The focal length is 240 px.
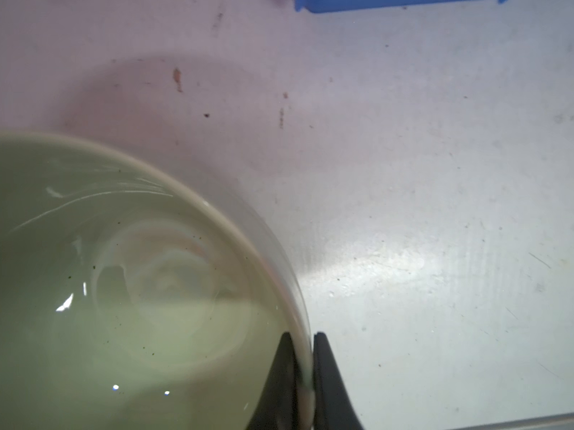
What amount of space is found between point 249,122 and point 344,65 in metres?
0.058

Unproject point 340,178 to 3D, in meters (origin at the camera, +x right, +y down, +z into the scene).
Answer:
(0.032, -0.020, 0.138)

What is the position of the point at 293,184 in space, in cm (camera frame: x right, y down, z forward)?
(0.4, -1.7, 13.8)

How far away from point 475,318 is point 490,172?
92 mm

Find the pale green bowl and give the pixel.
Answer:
(105,278)

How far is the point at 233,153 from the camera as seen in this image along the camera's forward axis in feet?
0.442

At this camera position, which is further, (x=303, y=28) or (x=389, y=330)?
(x=389, y=330)

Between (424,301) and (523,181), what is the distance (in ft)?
0.302

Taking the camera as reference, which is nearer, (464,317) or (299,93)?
(299,93)

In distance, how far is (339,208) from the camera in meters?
0.141

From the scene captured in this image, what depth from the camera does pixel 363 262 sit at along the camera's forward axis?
0.148 m

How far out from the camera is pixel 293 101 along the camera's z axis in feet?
0.424

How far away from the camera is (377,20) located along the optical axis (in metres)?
0.121

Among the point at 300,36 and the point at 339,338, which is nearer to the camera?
the point at 300,36

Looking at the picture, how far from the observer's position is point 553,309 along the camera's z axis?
15.6 centimetres

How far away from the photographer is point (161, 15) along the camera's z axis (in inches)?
4.79

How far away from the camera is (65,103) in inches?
5.11

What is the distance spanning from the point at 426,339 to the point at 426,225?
7.6 centimetres
